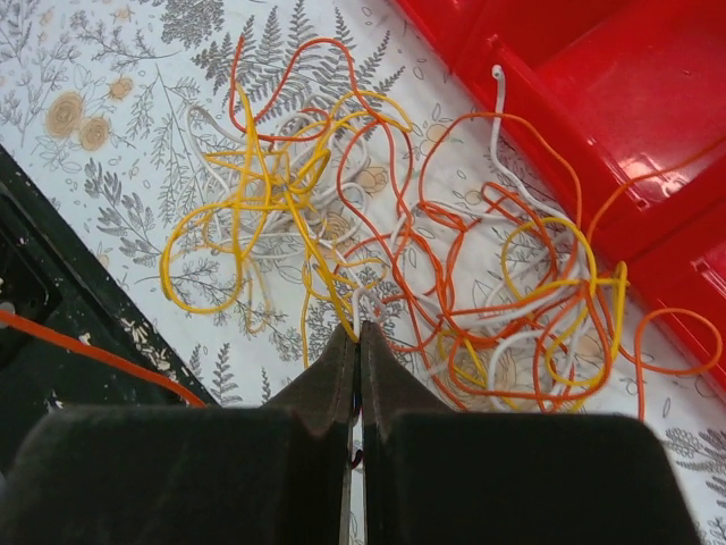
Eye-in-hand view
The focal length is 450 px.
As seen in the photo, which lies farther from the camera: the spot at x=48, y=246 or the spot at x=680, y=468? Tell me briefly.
The spot at x=48, y=246 is further.

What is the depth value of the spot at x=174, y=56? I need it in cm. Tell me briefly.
About 32.0 cm from the camera.

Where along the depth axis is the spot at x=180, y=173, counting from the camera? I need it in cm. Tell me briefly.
29.6 cm.

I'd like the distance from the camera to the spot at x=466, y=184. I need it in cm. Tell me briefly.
Close to 23.4 cm.

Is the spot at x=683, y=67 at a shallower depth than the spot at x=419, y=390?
no

